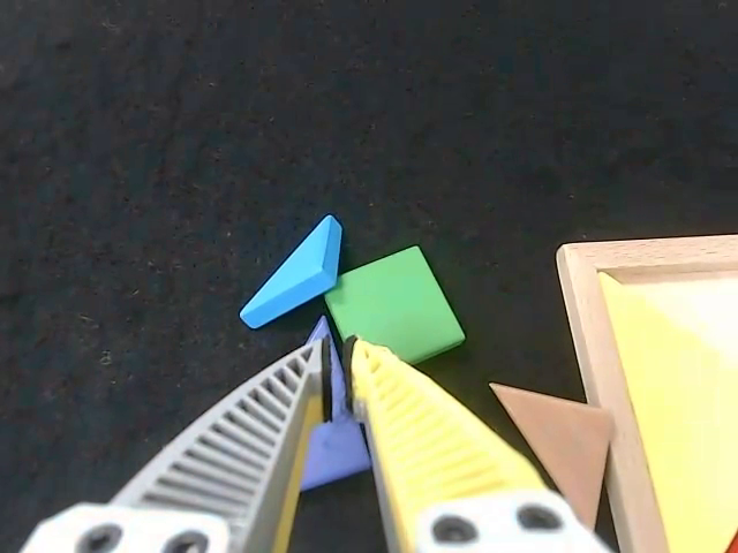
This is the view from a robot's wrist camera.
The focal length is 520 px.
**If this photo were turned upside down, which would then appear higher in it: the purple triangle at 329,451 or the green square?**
The purple triangle.

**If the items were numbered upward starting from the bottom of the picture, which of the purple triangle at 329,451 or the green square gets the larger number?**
The green square.

